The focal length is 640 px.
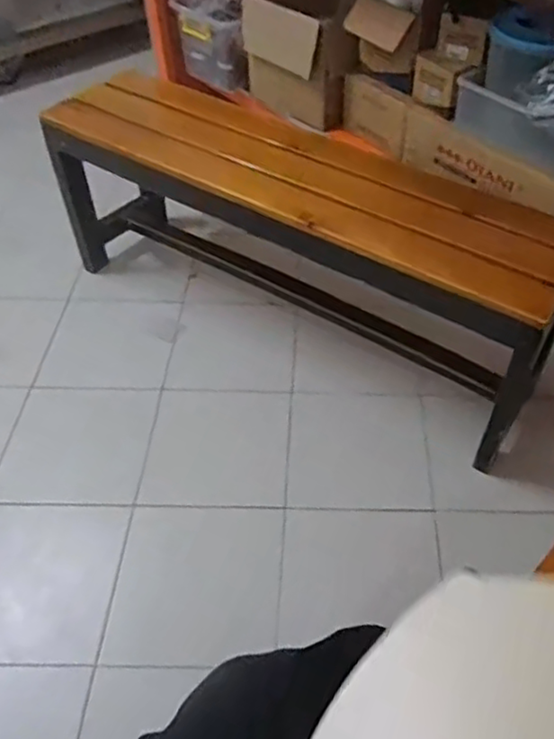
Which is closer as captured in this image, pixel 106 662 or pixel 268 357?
pixel 106 662

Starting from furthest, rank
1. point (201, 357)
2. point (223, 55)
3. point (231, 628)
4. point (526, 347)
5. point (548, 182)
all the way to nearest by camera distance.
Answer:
point (223, 55) > point (201, 357) > point (548, 182) > point (231, 628) > point (526, 347)

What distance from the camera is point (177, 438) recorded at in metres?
1.39

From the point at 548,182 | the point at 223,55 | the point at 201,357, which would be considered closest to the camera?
the point at 548,182

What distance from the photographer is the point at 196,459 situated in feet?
4.44

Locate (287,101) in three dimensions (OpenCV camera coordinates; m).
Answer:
(0.032, -0.781, 1.849)

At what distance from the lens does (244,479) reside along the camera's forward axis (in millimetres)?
1334

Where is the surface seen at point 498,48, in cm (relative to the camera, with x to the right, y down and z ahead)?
(51.3, -74.2, 142.4)

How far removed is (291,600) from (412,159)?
115.4cm

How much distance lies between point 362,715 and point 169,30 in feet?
7.00

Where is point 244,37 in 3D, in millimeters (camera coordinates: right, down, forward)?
(-92, -957, 1836)

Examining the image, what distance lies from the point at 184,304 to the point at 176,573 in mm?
712

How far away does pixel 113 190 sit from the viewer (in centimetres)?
169.6

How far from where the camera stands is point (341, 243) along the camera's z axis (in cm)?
121.9

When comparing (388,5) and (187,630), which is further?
(388,5)

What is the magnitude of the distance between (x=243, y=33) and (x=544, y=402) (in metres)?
1.32

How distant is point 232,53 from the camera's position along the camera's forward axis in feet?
6.27

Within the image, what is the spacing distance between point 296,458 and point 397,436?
22.4cm

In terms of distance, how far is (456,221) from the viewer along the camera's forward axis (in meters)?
1.16

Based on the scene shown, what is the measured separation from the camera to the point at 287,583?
1.19 metres

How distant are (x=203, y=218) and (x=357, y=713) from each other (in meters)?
1.73

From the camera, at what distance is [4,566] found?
4.062 feet
